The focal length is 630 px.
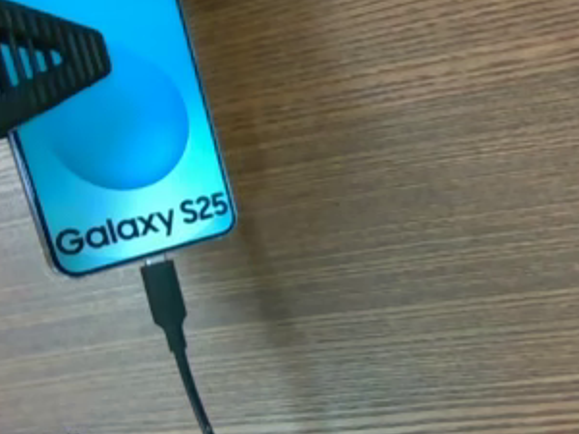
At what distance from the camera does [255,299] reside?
0.912 feet

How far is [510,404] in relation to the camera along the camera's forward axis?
242 millimetres

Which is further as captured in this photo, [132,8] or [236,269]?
[236,269]

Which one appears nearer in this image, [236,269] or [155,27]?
[155,27]

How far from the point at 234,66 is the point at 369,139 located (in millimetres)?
65

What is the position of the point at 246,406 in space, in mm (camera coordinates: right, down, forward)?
(-19, 86, 286)

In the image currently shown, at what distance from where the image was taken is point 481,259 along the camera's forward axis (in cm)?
24.0

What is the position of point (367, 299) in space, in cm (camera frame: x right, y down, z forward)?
(3.3, 3.5, 25.9)

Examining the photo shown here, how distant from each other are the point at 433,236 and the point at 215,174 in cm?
8.7

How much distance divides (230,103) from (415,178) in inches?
3.32

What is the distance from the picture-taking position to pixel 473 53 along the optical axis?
234mm

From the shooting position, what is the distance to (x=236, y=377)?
28.6cm

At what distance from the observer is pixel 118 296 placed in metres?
0.304

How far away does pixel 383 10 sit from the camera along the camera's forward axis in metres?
0.245

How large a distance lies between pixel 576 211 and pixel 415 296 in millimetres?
72

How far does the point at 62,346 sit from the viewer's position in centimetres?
31.8

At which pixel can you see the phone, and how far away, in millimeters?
(139, 153), 228 millimeters

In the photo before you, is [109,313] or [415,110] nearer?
[415,110]
